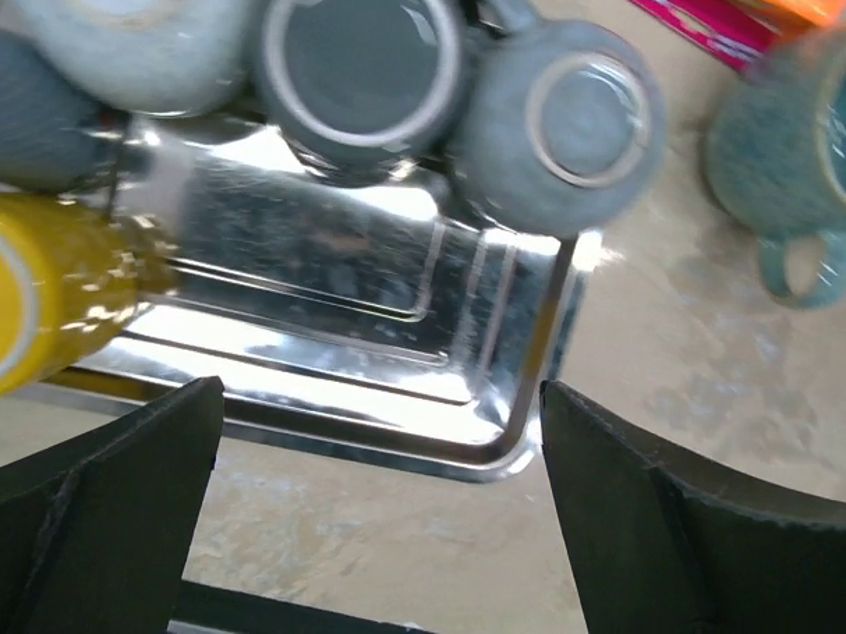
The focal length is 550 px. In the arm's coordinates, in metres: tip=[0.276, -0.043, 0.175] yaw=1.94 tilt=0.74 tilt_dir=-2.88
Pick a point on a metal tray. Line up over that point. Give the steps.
Metal tray: at (377, 328)
Spot straight below the gripper: (360, 316)
Offset right in the picture: about 0.010 m
Offset up in the picture: about -0.007 m
Picture right, in the arm's axes = (cos(yaw), sin(yaw)) = (cos(1.94), sin(1.94)) = (-0.361, 0.933)
Picture up, in the arm's axes = (-sin(yaw), cos(yaw)) = (-0.933, -0.361)
Move = offset right * picture right + offset up * picture up = 0.010 * (-0.361, 0.933) + (-0.007) * (-0.933, -0.361) = (0.003, 0.012) m
Target = tip + move = (0.276, -0.043) + (0.003, 0.012) = (0.279, -0.031) m
Distance to move = sqrt(0.003^2 + 0.012^2) = 0.012 m
Lined up before the move (within 0.02 m)? 0.012 < 0.02, so yes
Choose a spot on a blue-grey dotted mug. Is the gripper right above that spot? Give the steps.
Blue-grey dotted mug: at (777, 135)
Spot straight below the gripper: (360, 316)
Offset right in the picture: about 0.194 m
Offset up in the picture: about 0.094 m
Picture right, in the arm's axes = (cos(yaw), sin(yaw)) = (cos(1.94), sin(1.94)) = (-0.361, 0.933)
Picture up, in the arm's axes = (-sin(yaw), cos(yaw)) = (-0.933, -0.361)
Move = offset right * picture right + offset up * picture up = 0.194 * (-0.361, 0.933) + 0.094 * (-0.933, -0.361) = (-0.158, 0.147) m
Target = tip + move = (0.276, -0.043) + (-0.158, 0.147) = (0.118, 0.104) m
Distance to move = sqrt((-0.158)^2 + 0.147^2) = 0.216 m
Lined up (within 0.02 m)? 0.216 >= 0.02, so no
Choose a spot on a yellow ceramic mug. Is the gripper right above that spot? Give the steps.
Yellow ceramic mug: at (45, 272)
Spot straight below the gripper: (360, 316)
Offset right in the picture: about -0.124 m
Offset up in the picture: about 0.029 m
Picture right, in the arm's axes = (cos(yaw), sin(yaw)) = (cos(1.94), sin(1.94)) = (-0.361, 0.933)
Picture up, in the arm's axes = (-sin(yaw), cos(yaw)) = (-0.933, -0.361)
Move = offset right * picture right + offset up * picture up = -0.124 * (-0.361, 0.933) + 0.029 * (-0.933, -0.361) = (0.018, -0.126) m
Target = tip + move = (0.276, -0.043) + (0.018, -0.126) = (0.294, -0.169) m
Distance to move = sqrt(0.018^2 + (-0.126)^2) = 0.127 m
Lined up (within 0.02 m)? 0.127 >= 0.02, so no
